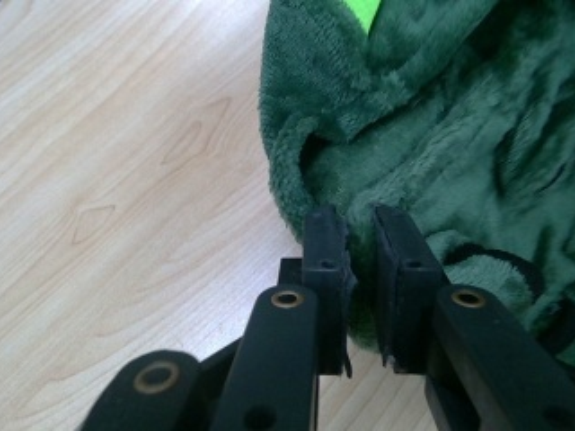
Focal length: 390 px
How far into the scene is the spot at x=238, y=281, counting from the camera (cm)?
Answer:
It's roughly 22.0 cm from the lens.
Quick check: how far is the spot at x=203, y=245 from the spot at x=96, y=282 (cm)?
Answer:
About 6.4 cm, straight-line.
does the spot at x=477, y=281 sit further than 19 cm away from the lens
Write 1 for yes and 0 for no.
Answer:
0
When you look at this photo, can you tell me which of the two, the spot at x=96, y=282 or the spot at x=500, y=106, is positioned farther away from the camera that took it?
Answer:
It would be the spot at x=96, y=282.
